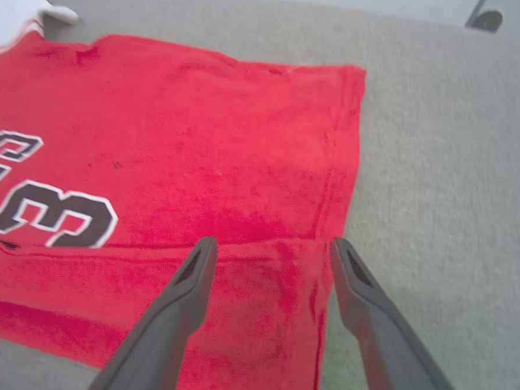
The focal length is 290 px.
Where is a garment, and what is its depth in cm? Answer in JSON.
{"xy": [109, 149], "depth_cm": 21.0}
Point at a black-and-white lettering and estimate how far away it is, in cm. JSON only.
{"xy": [60, 205], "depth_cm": 19.2}
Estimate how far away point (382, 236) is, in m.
0.185
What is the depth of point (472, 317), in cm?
16.6
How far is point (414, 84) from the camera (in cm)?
24.1
